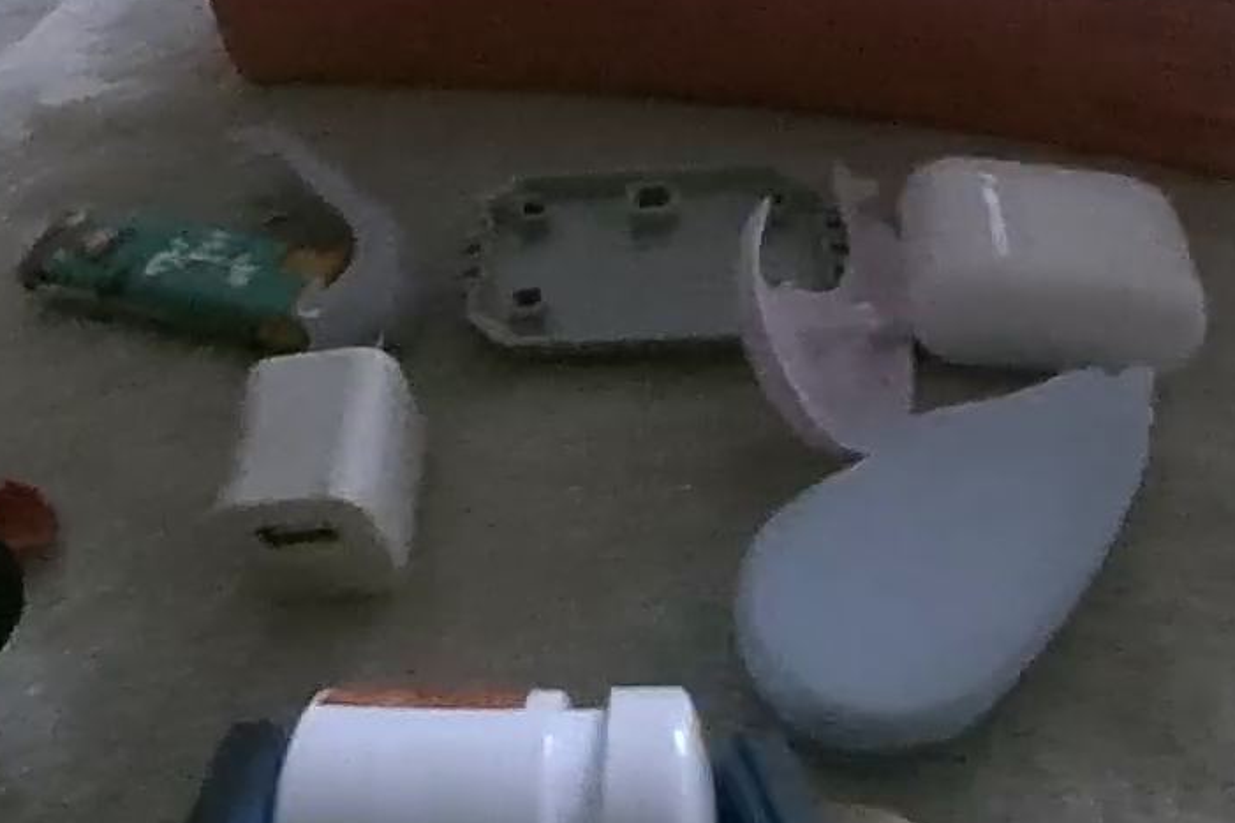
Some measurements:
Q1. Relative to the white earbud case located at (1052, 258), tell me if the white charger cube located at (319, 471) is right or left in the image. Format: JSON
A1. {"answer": "left"}

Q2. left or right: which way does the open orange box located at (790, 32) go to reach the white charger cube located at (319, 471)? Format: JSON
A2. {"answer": "left"}

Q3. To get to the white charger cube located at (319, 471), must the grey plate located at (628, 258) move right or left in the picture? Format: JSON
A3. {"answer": "left"}

